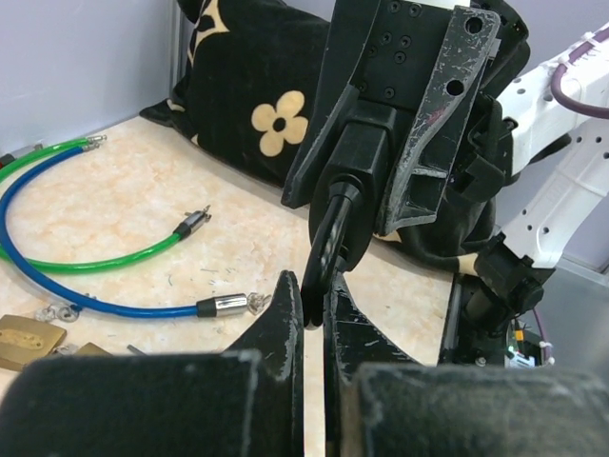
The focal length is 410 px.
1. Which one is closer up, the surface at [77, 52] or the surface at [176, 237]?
the surface at [176, 237]
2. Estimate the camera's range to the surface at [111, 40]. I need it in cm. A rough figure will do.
77 cm
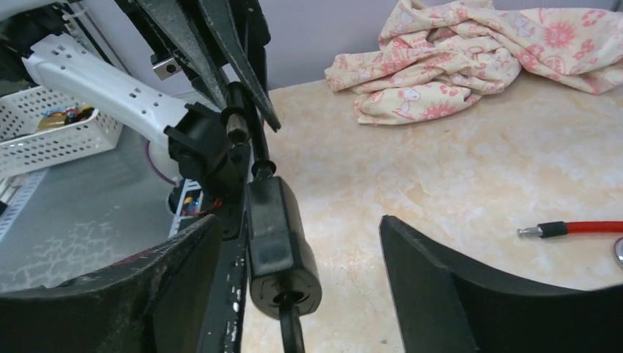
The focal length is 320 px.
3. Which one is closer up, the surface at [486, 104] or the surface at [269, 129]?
the surface at [486, 104]
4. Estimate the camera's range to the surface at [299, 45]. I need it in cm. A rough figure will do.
67 cm
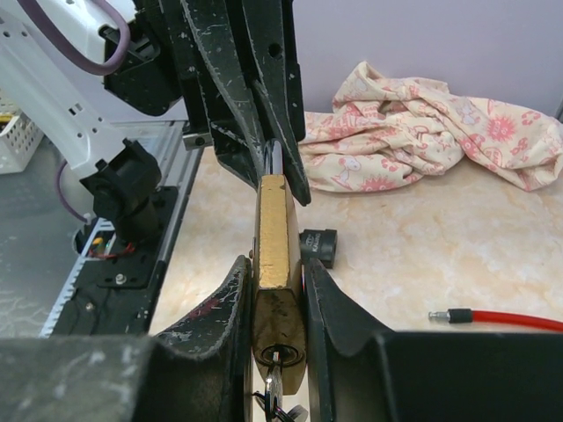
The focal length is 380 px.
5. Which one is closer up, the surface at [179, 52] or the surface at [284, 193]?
the surface at [284, 193]
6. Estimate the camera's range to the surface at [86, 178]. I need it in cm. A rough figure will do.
47 cm
